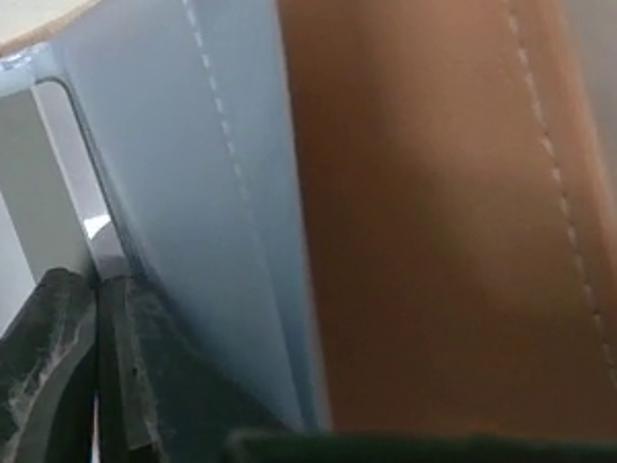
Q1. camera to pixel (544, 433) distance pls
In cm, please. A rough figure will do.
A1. Approx. 11 cm

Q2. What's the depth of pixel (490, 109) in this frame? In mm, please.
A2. Approx. 106 mm

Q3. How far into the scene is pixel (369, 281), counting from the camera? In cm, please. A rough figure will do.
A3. Approx. 12 cm

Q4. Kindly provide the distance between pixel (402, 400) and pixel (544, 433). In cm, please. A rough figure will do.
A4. Approx. 2 cm

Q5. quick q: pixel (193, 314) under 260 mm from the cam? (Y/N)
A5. Y

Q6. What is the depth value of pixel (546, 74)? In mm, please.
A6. Approx. 103 mm

